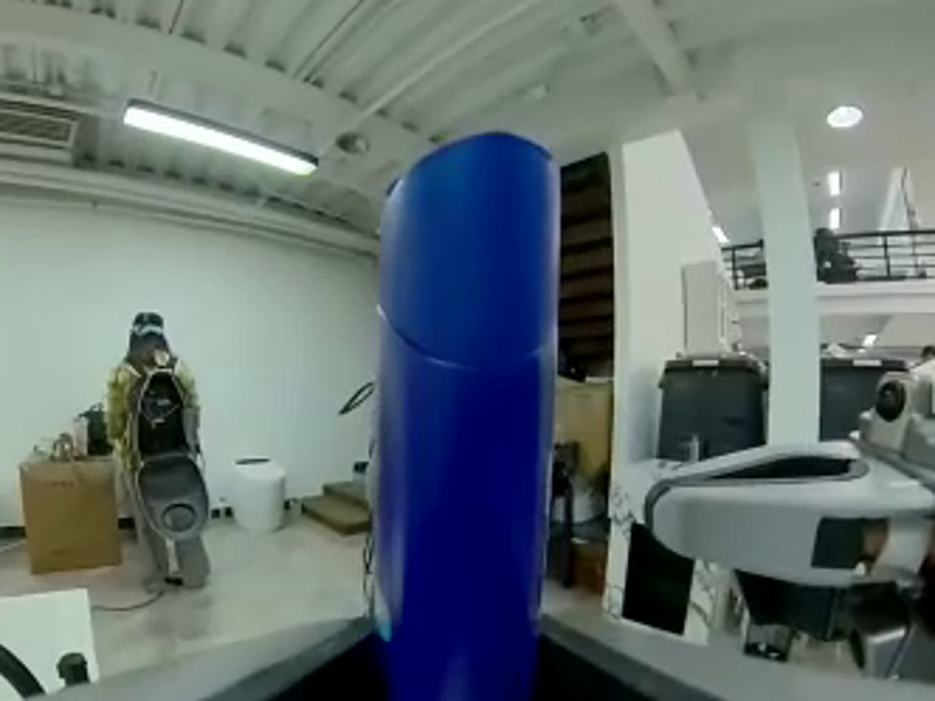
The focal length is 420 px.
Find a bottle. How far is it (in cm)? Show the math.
Location: (468, 516)
Edges: (376, 513), (545, 519)
Size in pixels = sqrt((545 - 376)^2 + (519 - 513)^2) = 169 px
Real size: about 2.8 cm
Distance from the camera = focal length * real size / size in pixels = 420 * 2.8 / 169 = 7.0 cm
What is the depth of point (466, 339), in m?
0.063
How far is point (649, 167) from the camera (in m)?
2.498
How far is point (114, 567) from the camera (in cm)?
213.9
